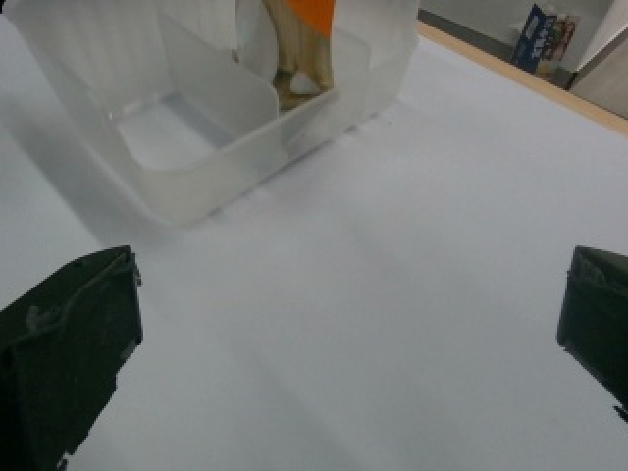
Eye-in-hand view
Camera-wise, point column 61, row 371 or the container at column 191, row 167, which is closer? I'd say point column 61, row 371.
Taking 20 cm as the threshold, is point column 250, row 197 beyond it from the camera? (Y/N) Y
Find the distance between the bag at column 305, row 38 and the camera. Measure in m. Estimated at 0.247 m.
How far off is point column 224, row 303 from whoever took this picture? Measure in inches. The depth is 8.8 in.
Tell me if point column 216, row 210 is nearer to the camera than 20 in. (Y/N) Y
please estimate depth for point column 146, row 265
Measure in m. 0.236 m.
